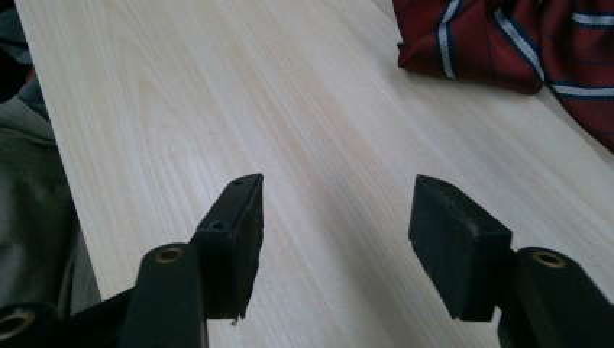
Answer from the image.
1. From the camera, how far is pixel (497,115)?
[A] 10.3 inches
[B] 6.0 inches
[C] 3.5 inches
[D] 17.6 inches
B
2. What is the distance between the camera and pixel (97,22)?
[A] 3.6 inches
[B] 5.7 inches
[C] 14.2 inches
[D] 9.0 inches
D
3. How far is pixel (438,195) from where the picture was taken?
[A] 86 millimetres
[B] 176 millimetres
A
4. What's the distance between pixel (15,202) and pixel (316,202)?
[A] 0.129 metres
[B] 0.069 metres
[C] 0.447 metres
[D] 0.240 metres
D
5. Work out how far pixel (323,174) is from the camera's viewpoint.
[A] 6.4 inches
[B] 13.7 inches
A
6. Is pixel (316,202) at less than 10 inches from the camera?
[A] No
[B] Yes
B
